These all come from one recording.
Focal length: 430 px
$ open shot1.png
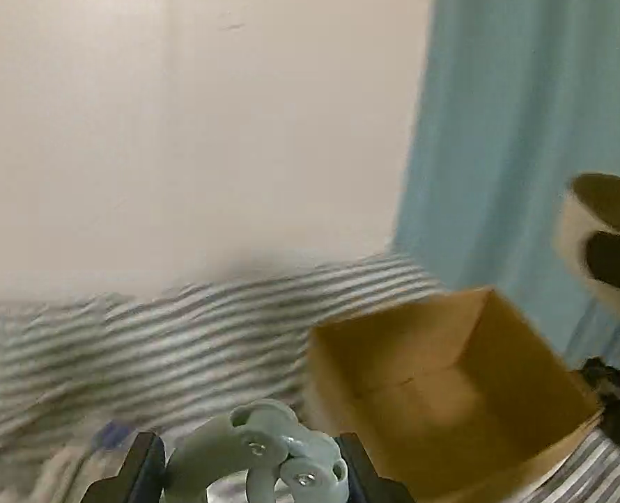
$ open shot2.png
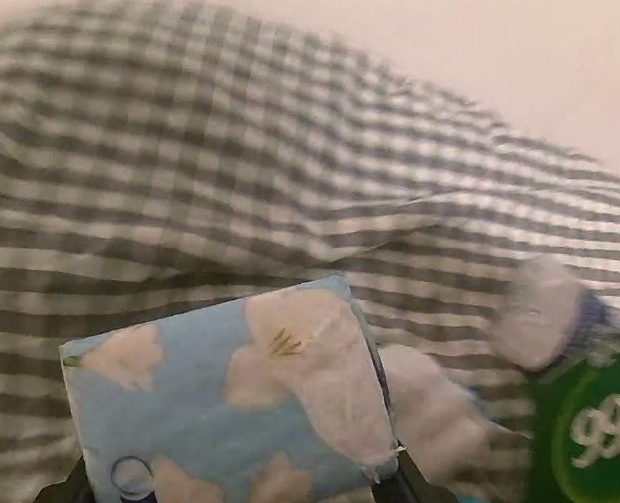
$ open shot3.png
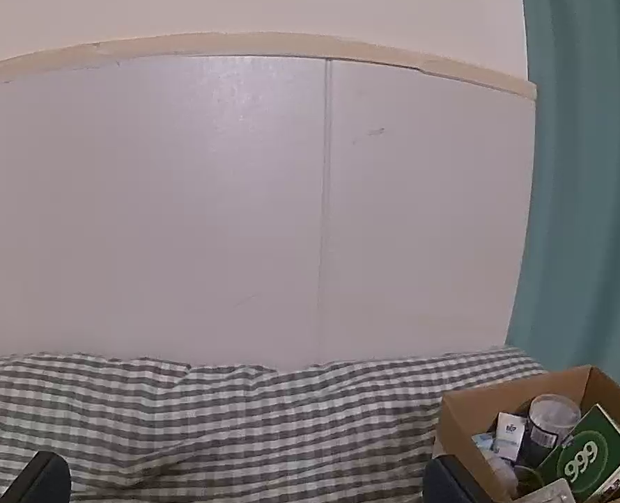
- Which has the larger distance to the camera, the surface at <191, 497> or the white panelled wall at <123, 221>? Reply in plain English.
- Of the pair the surface at <191, 497> and the white panelled wall at <123, 221>, the one farther out is the white panelled wall at <123, 221>.
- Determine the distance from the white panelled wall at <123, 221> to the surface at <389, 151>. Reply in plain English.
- Straight-line distance, the white panelled wall at <123, 221> to the surface at <389, 151>: 336 mm.
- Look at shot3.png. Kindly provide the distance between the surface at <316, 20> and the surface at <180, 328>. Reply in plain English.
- The 3D distance between the surface at <316, 20> and the surface at <180, 328> comes to 423 mm.
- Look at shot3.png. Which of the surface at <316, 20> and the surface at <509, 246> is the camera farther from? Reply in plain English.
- Of the surface at <316, 20> and the surface at <509, 246>, the one with the larger depth is the surface at <509, 246>.
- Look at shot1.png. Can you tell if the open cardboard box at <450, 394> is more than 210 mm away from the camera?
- Yes.
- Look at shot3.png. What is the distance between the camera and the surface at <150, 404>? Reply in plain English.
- Along the camera's viewing axis, the surface at <150, 404> is 450 mm out.
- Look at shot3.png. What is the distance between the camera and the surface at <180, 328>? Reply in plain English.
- The camera sees the surface at <180, 328> at a depth of 518 mm.
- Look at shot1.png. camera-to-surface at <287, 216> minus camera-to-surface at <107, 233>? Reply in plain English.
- Seen from the camera, the surface at <287, 216> lies further off than the surface at <107, 233> by about 97 mm.
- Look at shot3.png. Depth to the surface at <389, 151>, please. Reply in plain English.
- Relative to the camera, the surface at <389, 151> sits at a depth of 532 mm.
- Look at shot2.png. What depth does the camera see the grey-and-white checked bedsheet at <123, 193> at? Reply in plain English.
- The camera is separated from the grey-and-white checked bedsheet at <123, 193> by 174 mm.
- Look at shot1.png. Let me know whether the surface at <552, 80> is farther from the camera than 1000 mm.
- No.
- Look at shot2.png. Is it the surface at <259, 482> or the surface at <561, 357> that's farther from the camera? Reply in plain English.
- Ranking the surface at <259, 482> and the surface at <561, 357> by depth, the farther comes out as the surface at <561, 357>.
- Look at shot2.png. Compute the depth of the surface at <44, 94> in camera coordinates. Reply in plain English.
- The range from the camera to the surface at <44, 94> is 168 mm.
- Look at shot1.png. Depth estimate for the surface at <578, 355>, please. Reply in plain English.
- The surface at <578, 355> lies at roughly 1394 mm from the camera.
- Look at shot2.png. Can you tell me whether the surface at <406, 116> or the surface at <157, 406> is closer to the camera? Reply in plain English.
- Of the surface at <406, 116> and the surface at <157, 406>, the one in front from the camera's view is the surface at <157, 406>.
